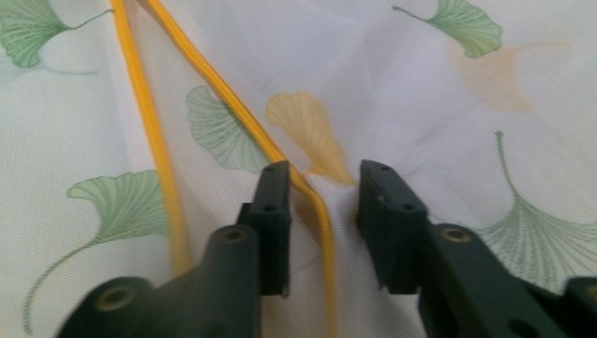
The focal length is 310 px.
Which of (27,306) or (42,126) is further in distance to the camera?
(42,126)

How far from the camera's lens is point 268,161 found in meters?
0.12

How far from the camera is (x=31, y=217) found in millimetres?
111

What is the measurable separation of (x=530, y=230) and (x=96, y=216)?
0.15 metres

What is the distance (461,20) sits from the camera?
0.15 metres

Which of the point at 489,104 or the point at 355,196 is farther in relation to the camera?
the point at 489,104

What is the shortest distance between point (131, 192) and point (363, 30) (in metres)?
0.13

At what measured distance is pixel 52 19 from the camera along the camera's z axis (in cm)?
16.1

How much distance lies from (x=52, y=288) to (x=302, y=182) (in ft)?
0.29

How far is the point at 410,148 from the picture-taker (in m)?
0.12

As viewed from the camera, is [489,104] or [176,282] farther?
[489,104]

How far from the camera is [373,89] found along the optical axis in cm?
13.3

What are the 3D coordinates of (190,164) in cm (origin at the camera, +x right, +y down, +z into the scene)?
(-4.2, -0.2, 12.0)

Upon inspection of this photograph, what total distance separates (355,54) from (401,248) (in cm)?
10.1

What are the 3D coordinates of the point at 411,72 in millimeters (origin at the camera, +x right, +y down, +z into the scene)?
(52, -44, 137)

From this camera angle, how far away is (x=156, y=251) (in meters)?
0.10

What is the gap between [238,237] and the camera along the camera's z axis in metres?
0.07

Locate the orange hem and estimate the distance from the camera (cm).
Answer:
(310, 190), 9.6 cm
